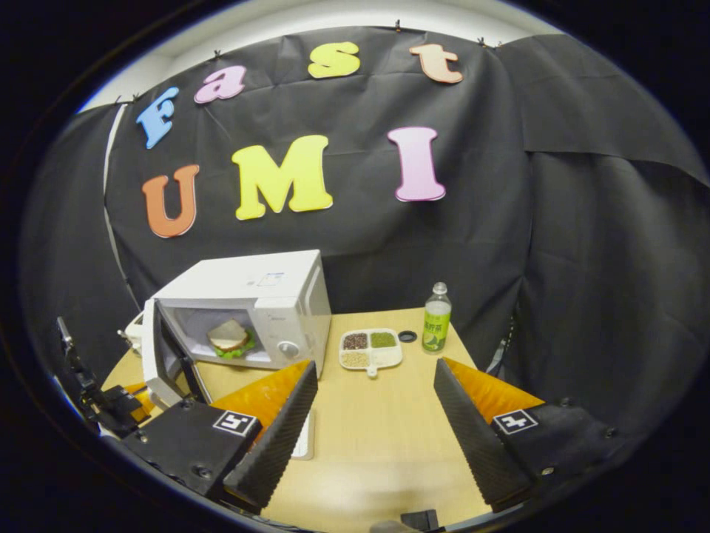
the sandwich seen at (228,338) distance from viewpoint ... 55.6 centimeters
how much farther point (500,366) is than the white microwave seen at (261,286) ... 53.1 centimeters
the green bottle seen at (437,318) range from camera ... 48.1 centimeters
